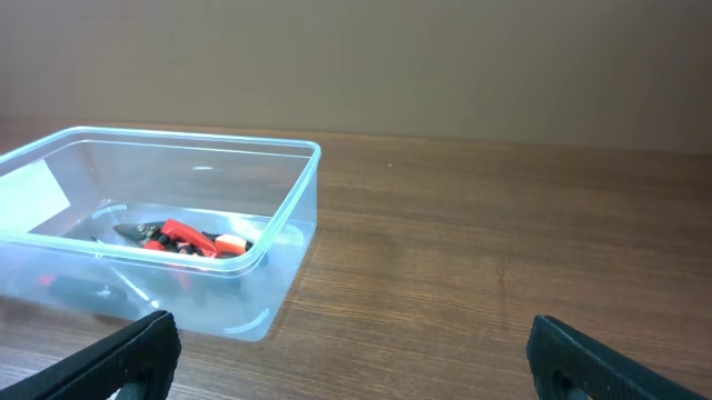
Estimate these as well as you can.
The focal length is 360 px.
Operator: Can you estimate how far the point at x=645, y=185 is from the point at x=589, y=185 (metres)? No need to be exact. Use a full sentence.
Robot: Measured point to point, the point at x=589, y=185 and the point at x=645, y=185 are 0.08 m apart.
Operator: Are the camera and the point at x=270, y=27 more than 0.38 m apart? Reply YES or NO.
Robot: YES
Operator: Check whether the point at x=348, y=140 lies at a greater depth than the point at x=589, y=185. Reply YES or NO.
Robot: YES
Operator: Tell me the distance from the viewpoint to the point at x=645, y=185. In metres, please. No need to be exact. Use a full sentence.
Robot: The point at x=645, y=185 has a depth from the camera of 0.48 m.
Operator: How much distance separates the camera from the point at x=634, y=66 (metres)? No need to be exact. Use a full sentence.
Robot: From the lens, the point at x=634, y=66 is about 0.51 m away.
Operator: What's the camera's distance to the point at x=661, y=41 (metres)? No need to be exact. Use a full sentence.
Robot: The photo places the point at x=661, y=41 at a depth of 0.49 m.
Operator: From the point at x=661, y=41, how far is the point at x=634, y=66 (metres)? No need to be exact. Use a full sentence.
Robot: The estimated distance from the point at x=634, y=66 to the point at x=661, y=41 is 0.04 m.
Operator: How far does the camera sit from the point at x=65, y=90 (metres)? No need to be exact. Use a full sentence.
Robot: Relative to the camera, the point at x=65, y=90 sits at a depth of 0.71 m.
